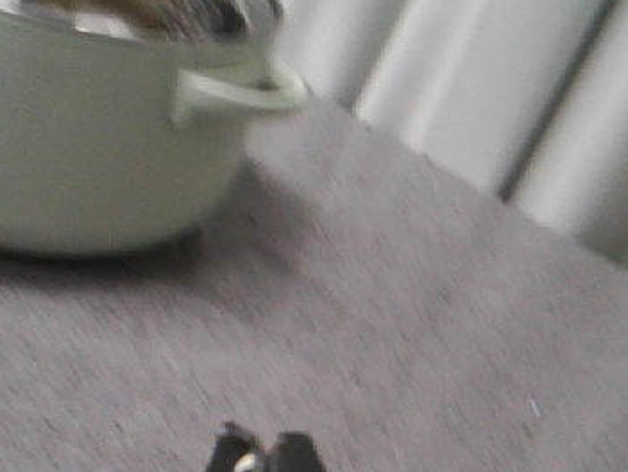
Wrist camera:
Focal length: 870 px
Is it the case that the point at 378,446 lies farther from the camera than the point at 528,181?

no

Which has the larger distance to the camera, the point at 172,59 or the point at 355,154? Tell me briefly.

My answer is the point at 355,154.

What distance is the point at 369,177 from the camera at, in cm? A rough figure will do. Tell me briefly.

67 centimeters.

